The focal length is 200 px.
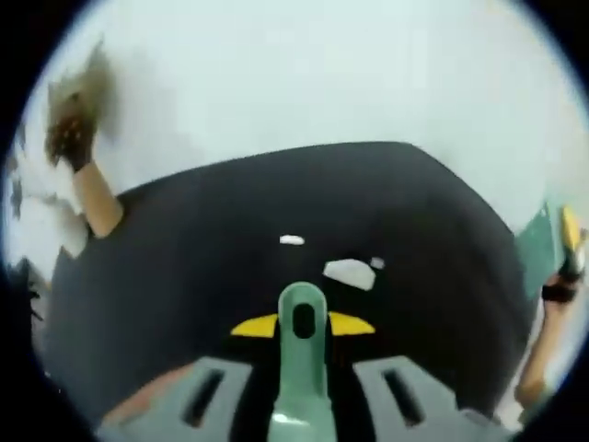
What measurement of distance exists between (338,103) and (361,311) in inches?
18.16

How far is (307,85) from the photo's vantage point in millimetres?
358

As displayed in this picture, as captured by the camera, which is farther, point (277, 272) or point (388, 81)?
point (388, 81)

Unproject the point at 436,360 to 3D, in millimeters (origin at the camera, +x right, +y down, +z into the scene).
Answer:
(155, 160, 141)

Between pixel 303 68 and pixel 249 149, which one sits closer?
pixel 303 68

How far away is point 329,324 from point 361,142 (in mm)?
546

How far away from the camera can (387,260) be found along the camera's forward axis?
0.794ft

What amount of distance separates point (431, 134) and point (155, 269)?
82.0 centimetres

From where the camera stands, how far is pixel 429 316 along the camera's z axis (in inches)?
7.18

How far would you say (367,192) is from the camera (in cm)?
34.4

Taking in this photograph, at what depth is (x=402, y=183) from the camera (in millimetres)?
382

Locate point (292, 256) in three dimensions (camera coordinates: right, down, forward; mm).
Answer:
(-14, 42, 239)

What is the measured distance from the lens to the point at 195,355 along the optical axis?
140 millimetres

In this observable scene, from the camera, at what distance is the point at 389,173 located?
0.405 m

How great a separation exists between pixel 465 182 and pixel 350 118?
1.377 ft

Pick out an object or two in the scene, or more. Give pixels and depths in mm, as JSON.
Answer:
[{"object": "green handle", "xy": [302, 368], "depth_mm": 94}]

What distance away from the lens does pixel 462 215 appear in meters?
0.326
